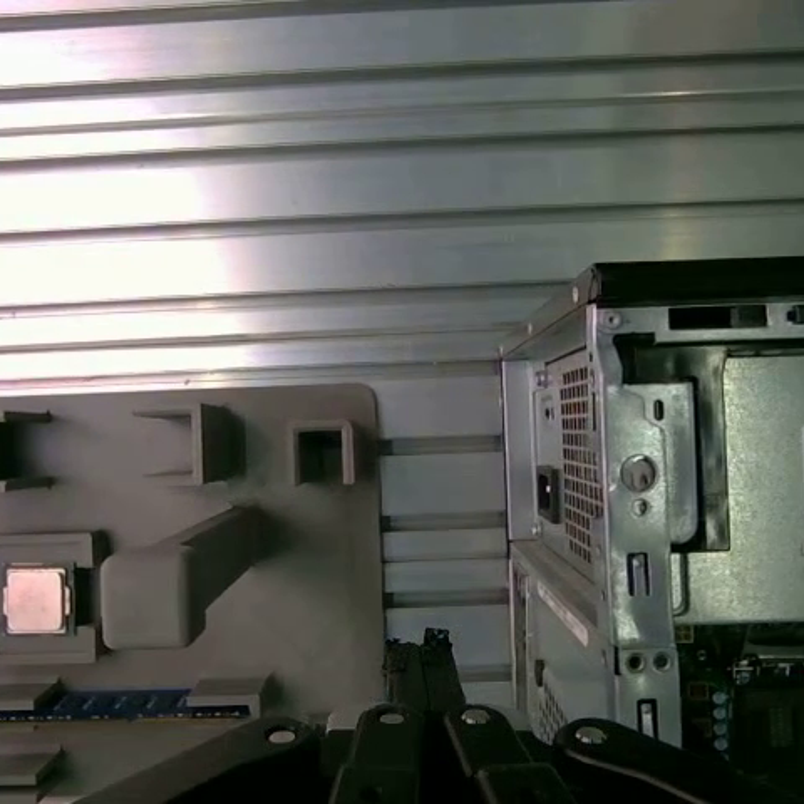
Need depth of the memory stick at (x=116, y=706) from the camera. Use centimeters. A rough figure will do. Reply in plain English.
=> The z-distance from the camera to the memory stick at (x=116, y=706) is 32 centimeters.
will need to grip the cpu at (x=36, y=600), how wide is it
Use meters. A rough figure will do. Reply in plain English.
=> The cpu at (x=36, y=600) measures 0.03 meters across.
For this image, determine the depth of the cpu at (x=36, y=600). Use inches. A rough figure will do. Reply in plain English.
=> The estimated depth of the cpu at (x=36, y=600) from the camera is 13 inches.
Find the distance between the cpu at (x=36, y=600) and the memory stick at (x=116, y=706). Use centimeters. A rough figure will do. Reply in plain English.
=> A straight line from the cpu at (x=36, y=600) to the memory stick at (x=116, y=706) would be 7 centimeters long.
